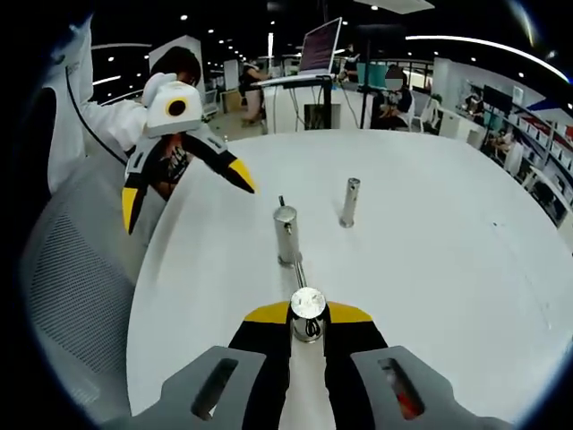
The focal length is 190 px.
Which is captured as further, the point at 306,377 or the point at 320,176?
the point at 320,176

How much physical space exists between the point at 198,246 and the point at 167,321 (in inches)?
3.97

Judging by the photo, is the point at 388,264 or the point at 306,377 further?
the point at 388,264

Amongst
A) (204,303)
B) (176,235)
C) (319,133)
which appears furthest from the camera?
(319,133)

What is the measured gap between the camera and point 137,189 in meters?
0.145

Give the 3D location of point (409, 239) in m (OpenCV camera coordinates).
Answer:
(0.139, 0.024, 0.209)

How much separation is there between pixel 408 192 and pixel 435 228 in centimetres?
8.9

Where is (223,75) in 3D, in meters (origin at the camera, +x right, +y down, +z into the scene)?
(-1.973, -3.806, 3.674)

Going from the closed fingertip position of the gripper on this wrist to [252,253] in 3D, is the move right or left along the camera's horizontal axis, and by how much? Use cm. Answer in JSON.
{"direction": "left", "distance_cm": 5.4}

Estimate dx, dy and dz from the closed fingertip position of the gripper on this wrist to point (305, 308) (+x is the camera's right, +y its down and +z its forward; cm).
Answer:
(0.0, -1.1, -2.3)

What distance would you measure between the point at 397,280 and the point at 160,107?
0.320m

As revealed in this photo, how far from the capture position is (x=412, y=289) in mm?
160

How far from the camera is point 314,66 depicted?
557 mm

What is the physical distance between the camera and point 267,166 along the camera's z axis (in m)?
0.361

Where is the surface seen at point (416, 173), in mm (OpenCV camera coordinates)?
(248, -98, 337)

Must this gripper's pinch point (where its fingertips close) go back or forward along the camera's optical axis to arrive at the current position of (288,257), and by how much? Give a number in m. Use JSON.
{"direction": "forward", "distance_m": 0.058}

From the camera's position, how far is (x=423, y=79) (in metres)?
3.127

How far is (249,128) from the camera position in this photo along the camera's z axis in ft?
10.344

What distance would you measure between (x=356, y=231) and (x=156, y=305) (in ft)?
0.820

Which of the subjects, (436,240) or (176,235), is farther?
(176,235)

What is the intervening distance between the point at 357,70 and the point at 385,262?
195.0 centimetres

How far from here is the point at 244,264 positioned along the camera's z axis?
0.194 m

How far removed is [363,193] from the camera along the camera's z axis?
0.932 feet

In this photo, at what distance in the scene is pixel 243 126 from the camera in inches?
130.23

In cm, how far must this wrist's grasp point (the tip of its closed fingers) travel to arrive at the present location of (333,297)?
4.8

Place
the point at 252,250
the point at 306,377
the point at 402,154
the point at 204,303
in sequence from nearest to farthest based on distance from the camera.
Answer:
the point at 306,377, the point at 204,303, the point at 252,250, the point at 402,154

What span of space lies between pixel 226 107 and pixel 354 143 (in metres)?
4.714
